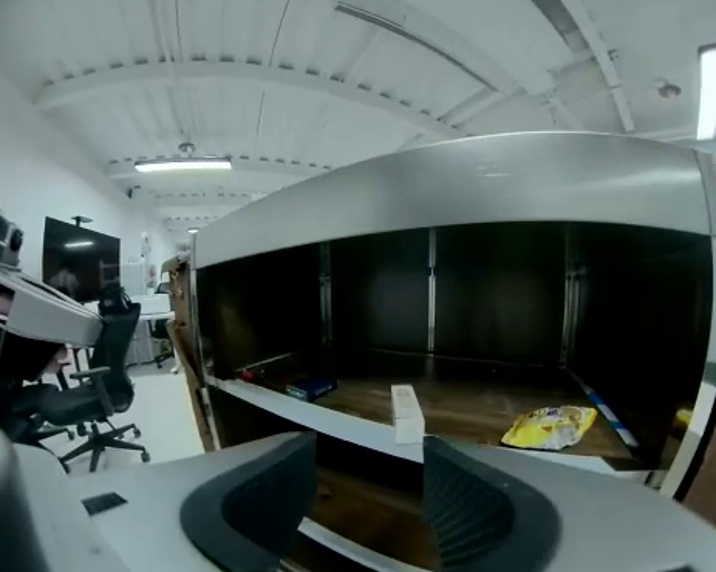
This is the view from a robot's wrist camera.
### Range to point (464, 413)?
27.4cm.

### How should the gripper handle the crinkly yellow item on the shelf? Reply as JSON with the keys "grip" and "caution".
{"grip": "pinch it gently by a raised fold or edge", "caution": "avoid squeezing hard, as the soft wrapping could tear or its contents could be crushed"}

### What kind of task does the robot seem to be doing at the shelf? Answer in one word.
Picking

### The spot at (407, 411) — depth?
24.0cm.

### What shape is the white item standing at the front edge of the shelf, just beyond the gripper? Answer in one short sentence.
It is a rectangular box.

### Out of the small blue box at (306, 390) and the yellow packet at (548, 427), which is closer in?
The yellow packet.

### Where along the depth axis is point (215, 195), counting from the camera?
381.5cm.

